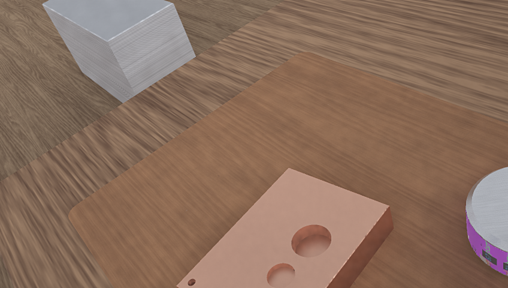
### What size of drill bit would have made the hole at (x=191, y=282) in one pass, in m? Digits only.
0.006

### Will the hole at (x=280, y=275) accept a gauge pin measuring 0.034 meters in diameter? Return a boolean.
false

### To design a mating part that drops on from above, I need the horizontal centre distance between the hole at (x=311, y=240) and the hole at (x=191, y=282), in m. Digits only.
0.098

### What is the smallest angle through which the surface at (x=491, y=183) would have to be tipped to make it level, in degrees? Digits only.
0

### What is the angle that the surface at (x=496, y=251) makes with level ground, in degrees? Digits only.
90

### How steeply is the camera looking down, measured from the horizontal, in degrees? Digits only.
37

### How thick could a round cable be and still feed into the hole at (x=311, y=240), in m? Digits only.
0.031

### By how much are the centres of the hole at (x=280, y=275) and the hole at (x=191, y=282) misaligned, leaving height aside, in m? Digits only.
0.072

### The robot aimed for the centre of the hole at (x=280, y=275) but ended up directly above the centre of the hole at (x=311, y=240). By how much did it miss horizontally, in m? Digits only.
0.037

